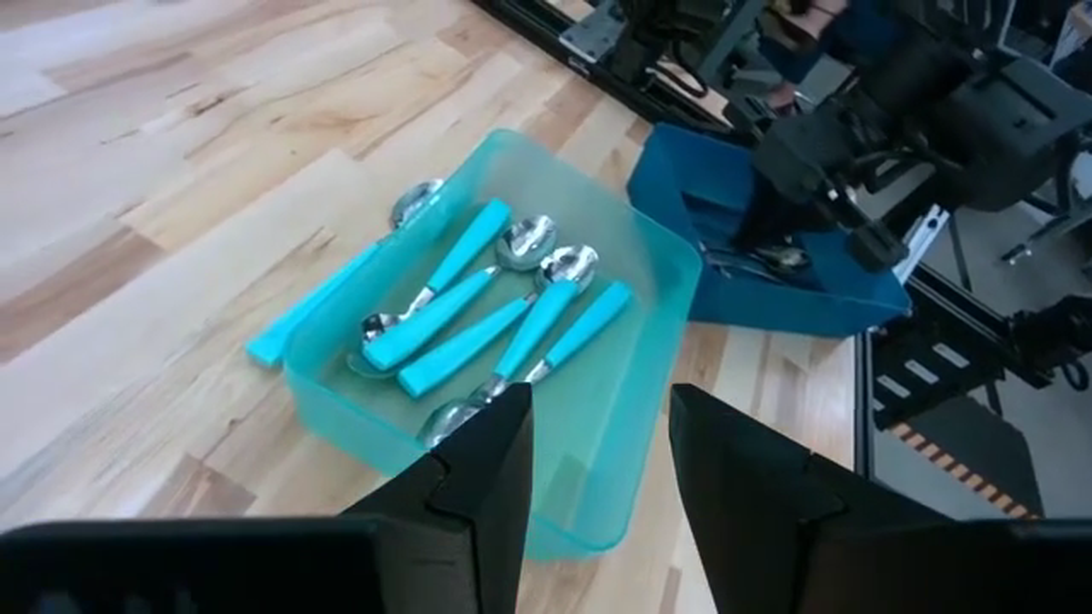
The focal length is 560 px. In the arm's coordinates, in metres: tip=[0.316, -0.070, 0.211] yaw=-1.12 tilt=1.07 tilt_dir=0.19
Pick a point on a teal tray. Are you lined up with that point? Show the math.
Teal tray: at (601, 398)
Where the gripper would land if lowered vertically: (380, 604)
Error right in the picture: about 0.127 m
Error up in the picture: about 0.141 m
Picture right, in the arm's axes = (cos(yaw), sin(yaw)) = (cos(-1.12), sin(-1.12)) = (0.436, -0.900)
Picture up, in the arm's axes = (-sin(yaw), cos(yaw)) = (0.900, 0.436)
Move = error right * picture right + error up * picture up = 0.127 * (0.436, -0.900) + 0.141 * (0.900, 0.436) = (0.182, -0.053) m
Target = tip + move = (0.316, -0.070) + (0.182, -0.053) = (0.498, -0.123) m
Distance to move = sqrt(0.182^2 + (-0.053)^2) = 0.190 m
Lined up (within 0.02 m)? 0.190 >= 0.02, so no
